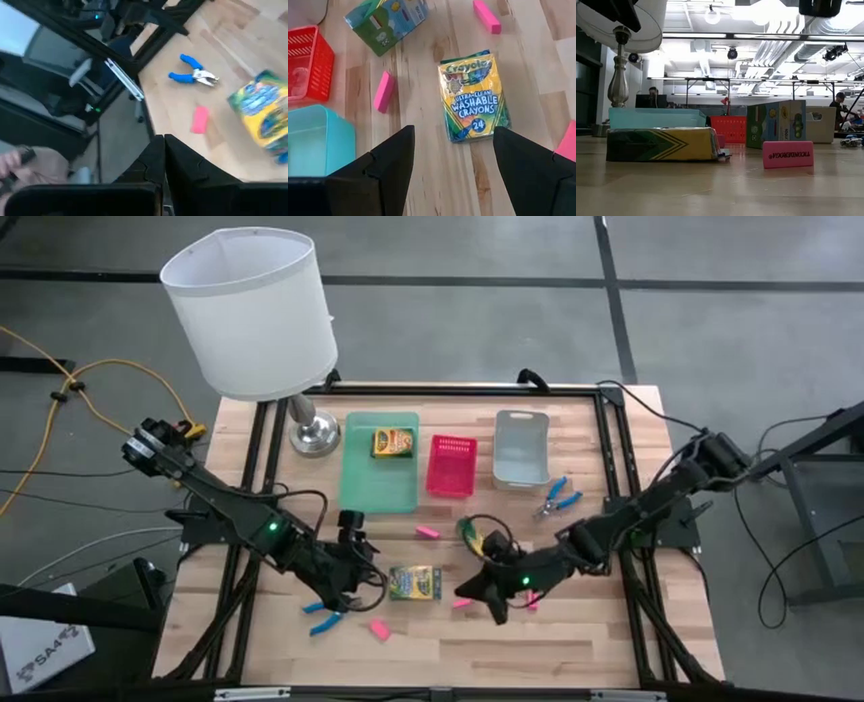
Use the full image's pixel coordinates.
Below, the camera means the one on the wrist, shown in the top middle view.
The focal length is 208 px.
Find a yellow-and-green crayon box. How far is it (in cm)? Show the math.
Position in the image: (474, 94)
Edge pixels: (462, 57), (481, 137)
Apparent size = sqrt((481 - 462)^2 + (137 - 57)^2) = 82 px
True size: about 10.0 cm
Depth = focal length * true size / apparent size = 208 * 10.0 / 82 = 25.4 cm
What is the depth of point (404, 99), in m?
0.29
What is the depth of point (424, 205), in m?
0.25
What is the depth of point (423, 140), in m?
0.27
